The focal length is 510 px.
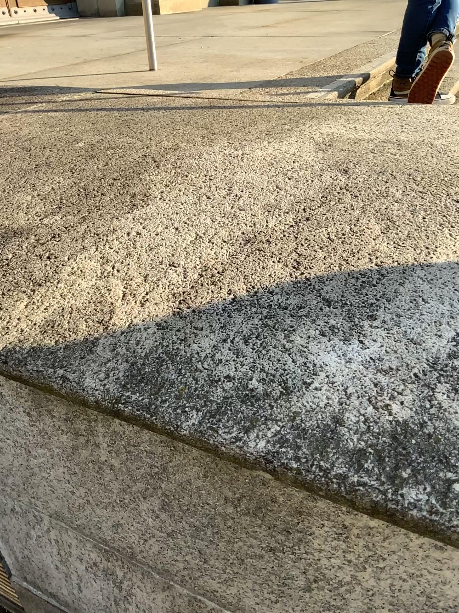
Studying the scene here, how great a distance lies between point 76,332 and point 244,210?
377 mm

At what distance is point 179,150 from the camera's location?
116 cm

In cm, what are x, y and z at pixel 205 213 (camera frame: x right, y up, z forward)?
(-4, 14, 85)

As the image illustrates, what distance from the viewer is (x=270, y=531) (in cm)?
69

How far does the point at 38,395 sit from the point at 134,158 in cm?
58

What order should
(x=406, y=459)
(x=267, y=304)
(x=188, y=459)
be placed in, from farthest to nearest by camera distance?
(x=188, y=459) → (x=267, y=304) → (x=406, y=459)

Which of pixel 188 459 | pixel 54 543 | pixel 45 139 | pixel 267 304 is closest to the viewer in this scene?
pixel 267 304

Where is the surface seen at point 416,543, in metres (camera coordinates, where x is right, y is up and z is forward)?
(0.21, -0.27, 0.57)

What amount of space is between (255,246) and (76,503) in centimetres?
60

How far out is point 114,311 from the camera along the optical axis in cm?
62

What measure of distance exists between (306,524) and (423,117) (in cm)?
113

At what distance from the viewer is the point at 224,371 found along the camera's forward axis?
52 centimetres

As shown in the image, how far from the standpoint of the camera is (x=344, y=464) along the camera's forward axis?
421 mm

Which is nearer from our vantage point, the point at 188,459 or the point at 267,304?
the point at 267,304

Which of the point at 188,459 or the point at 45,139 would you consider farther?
the point at 45,139

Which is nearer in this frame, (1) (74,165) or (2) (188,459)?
(2) (188,459)

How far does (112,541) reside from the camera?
961 millimetres

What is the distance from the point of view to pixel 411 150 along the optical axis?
1075mm

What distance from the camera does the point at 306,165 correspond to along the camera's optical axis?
1022 mm

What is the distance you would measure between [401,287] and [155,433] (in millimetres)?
341

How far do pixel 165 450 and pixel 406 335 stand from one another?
1.21 feet

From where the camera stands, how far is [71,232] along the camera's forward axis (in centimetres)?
82

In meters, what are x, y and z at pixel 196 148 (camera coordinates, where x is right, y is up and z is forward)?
(-0.07, 0.35, 1.17)
